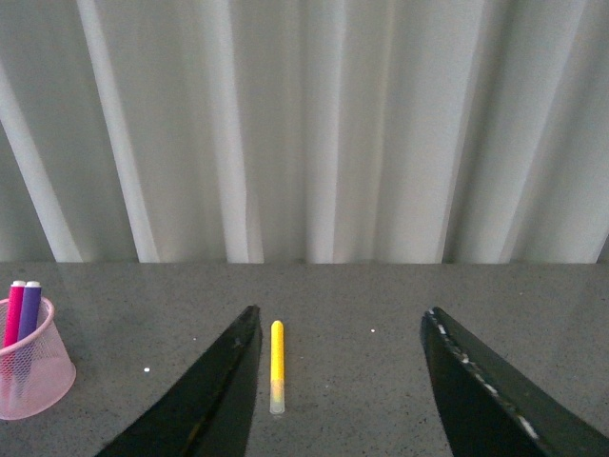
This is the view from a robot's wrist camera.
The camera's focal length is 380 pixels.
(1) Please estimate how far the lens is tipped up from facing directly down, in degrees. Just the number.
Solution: 63
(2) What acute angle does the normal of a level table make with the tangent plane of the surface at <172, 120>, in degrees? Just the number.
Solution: 3
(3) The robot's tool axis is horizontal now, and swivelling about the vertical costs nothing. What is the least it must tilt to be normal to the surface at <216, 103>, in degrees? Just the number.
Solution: 0
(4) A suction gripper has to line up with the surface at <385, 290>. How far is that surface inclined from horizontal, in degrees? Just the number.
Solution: 0
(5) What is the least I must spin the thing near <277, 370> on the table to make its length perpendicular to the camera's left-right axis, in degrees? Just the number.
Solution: 4
